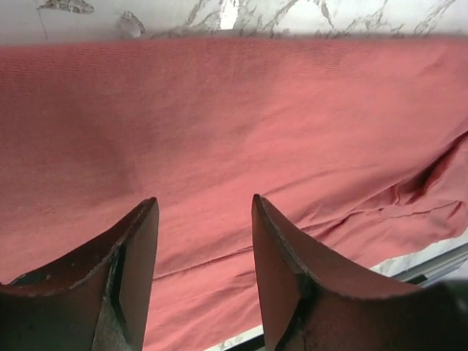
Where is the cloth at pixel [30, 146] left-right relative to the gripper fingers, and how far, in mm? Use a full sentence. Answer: The arm's lateral step to align the jaws with the cloth at pixel [30, 146] is 54 millimeters to the left.
